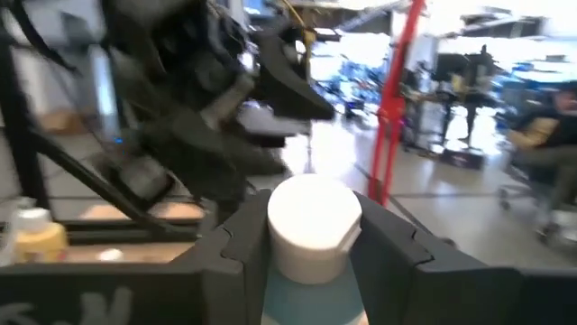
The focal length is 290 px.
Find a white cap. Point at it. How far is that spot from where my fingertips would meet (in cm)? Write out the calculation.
Where the fingertips would meet: pixel (314, 213), depth ≈ 10.9 cm
White cap: pixel (32, 221), depth ≈ 37.4 cm
Forward = object depth - fingertip depth = 37.4 - 10.9 = 26.5 cm
Right of the fingertips ≈ -33.8 cm
Down from the fingertips ≈ 5.6 cm
Distance = √(forward² + right² + down²) = √(26.5² + (-33.8)² + 5.6²) = 43.3 cm
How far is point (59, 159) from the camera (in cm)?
53.3
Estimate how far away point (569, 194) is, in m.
2.21
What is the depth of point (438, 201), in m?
2.93
